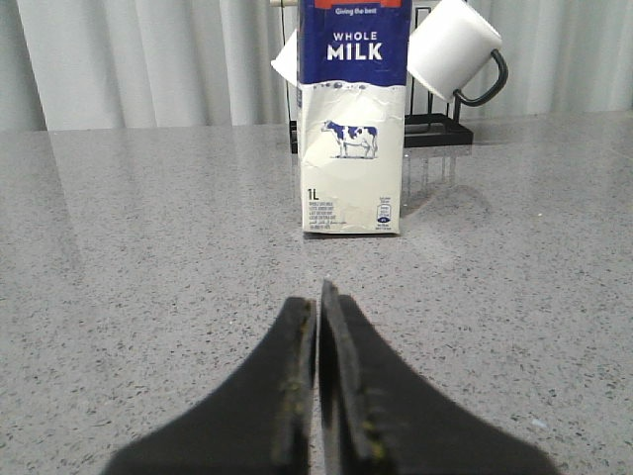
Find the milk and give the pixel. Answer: (353, 129)
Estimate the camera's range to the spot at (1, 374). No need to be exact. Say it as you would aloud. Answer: two hundred thirty-seven millimetres
